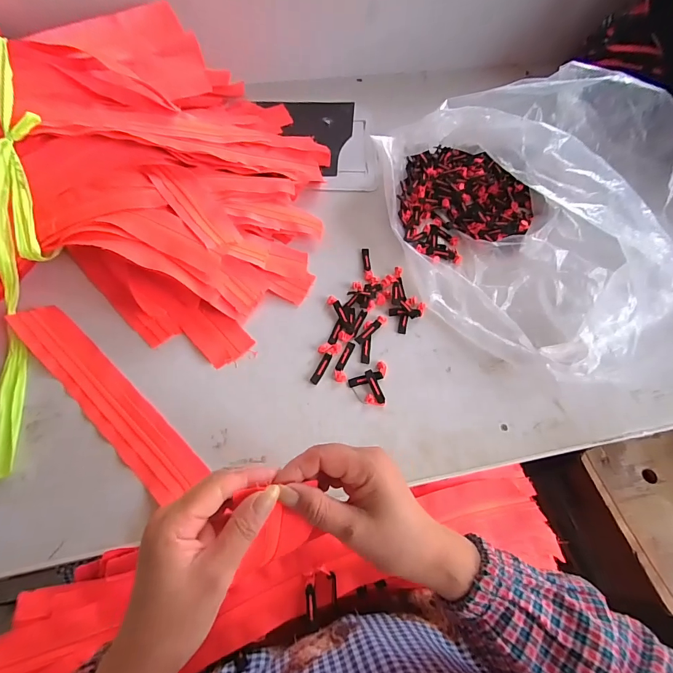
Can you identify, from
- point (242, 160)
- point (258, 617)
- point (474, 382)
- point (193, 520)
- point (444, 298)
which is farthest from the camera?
point (242, 160)

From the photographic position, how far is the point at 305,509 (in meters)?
0.254

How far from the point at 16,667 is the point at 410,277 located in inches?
24.66

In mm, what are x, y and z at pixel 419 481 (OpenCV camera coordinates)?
(100, 174, 448)

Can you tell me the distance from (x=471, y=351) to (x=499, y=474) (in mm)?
175

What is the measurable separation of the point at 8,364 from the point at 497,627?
2.008 ft

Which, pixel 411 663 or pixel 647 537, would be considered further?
pixel 647 537

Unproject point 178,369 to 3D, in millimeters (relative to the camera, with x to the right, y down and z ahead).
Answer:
(-212, 44, 499)

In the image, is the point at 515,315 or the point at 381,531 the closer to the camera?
the point at 381,531

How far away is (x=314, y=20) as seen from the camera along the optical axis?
0.895 metres

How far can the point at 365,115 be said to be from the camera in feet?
2.625

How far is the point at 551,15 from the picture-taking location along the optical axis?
84.4 cm

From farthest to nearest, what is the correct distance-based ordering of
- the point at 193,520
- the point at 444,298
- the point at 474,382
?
the point at 444,298 → the point at 474,382 → the point at 193,520

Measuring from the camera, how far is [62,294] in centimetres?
55.2

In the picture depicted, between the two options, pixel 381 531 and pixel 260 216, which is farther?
pixel 260 216

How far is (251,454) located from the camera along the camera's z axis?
1.491 feet

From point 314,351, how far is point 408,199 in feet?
1.105

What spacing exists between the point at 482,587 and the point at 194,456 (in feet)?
1.088

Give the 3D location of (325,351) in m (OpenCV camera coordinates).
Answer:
(-0.016, 0.021, 0.519)

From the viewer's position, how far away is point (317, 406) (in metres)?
0.485

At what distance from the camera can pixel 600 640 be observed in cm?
25.0

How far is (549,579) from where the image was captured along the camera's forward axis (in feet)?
0.929

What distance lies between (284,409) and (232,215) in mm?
302
